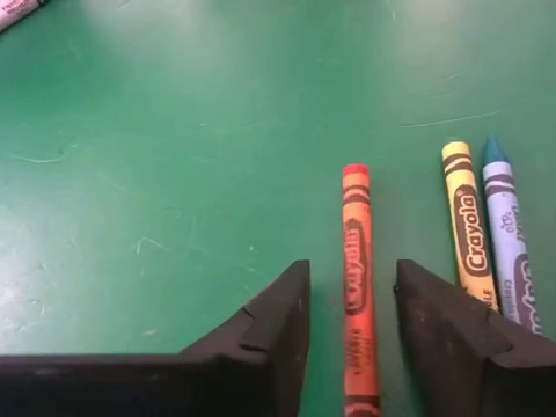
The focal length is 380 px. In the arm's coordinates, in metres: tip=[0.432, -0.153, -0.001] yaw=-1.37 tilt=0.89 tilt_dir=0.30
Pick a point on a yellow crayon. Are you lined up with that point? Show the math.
Yellow crayon: at (472, 254)
Spot straight below the gripper: (354, 277)
Offset right in the image ≈ 0.032 m
Offset up in the image ≈ 0.003 m
Image right, in the arm's axes = (cos(yaw), sin(yaw)) = (cos(-1.37), sin(-1.37)) = (0.199, -0.980)
Image up, in the arm's axes = (-sin(yaw), cos(yaw)) = (0.980, 0.199)
Move = offset right × image right + offset up × image up = 0.032 × (0.199, -0.980) + 0.003 × (0.980, 0.199) = (0.009, -0.031) m
Target = tip + move = (0.432, -0.153) + (0.009, -0.031) = (0.441, -0.184) m
Length of the move = √(0.009² + (-0.031)²) = 0.032 m
Lined up (within 0.02 m)? 0.032 ≥ 0.02, so no
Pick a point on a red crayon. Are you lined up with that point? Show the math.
Red crayon: at (360, 359)
Spot straight below the gripper: (354, 277)
Offset right in the image ≈ 0.001 m
Offset up in the image ≈ -0.024 m
Image right, in the arm's axes = (cos(yaw), sin(yaw)) = (cos(-1.37), sin(-1.37)) = (0.199, -0.980)
Image up, in the arm's axes = (-sin(yaw), cos(yaw)) = (0.980, 0.199)
Move = offset right × image right + offset up × image up = 0.001 × (0.199, -0.980) + (-0.024) × (0.980, 0.199) = (-0.023, -0.006) m
Target = tip + move = (0.432, -0.153) + (-0.023, -0.006) = (0.409, -0.159) m
Length of the move = √((-0.023)² + (-0.006)²) = 0.024 m
Lined up (within 0.02 m)? 0.024 ≥ 0.02, so no
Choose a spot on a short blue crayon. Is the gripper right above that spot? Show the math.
Short blue crayon: at (516, 291)
Spot straight below the gripper: (354, 277)
Offset right in the image ≈ 0.041 m
Offset up in the image ≈ -0.008 m
Image right, in the arm's axes = (cos(yaw), sin(yaw)) = (cos(-1.37), sin(-1.37)) = (0.199, -0.980)
Image up, in the arm's axes = (-sin(yaw), cos(yaw)) = (0.980, 0.199)
Move = offset right × image right + offset up × image up = 0.041 × (0.199, -0.980) + (-0.008) × (0.980, 0.199) = (0.000, -0.042) m
Target = tip + move = (0.432, -0.153) + (0.000, -0.042) = (0.432, -0.195) m
Length of the move = √(0.000² + (-0.042)²) = 0.042 m
Lined up (within 0.02 m)? 0.042 ≥ 0.02, so no
